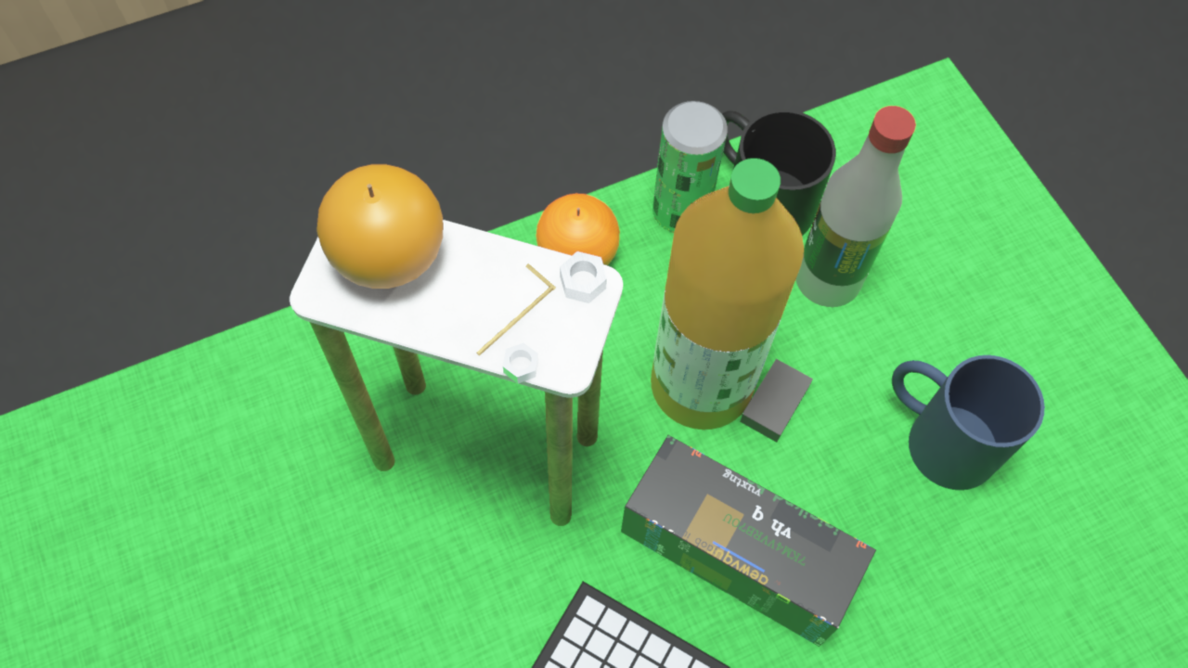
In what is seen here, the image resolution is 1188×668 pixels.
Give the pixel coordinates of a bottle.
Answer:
[724, 298]

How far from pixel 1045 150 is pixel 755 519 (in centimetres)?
123.5

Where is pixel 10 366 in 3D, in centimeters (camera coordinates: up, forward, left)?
(-4.6, 163.7, 83.5)

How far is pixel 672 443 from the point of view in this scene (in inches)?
34.64

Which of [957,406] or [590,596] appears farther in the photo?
[957,406]

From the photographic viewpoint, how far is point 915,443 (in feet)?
3.079

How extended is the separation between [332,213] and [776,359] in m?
0.451

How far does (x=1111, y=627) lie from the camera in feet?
2.935

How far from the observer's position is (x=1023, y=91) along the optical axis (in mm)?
1891

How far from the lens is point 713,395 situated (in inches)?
35.15

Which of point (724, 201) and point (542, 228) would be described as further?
point (542, 228)

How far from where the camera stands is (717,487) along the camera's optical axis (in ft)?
2.838

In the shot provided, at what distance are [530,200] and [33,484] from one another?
97.9 cm

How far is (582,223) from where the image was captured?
3.175 feet

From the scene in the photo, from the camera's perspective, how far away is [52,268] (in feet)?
5.603

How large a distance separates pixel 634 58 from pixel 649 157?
0.198m

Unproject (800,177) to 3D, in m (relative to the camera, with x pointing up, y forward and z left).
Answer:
(0.145, 1.061, -0.192)

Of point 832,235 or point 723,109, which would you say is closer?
point 832,235
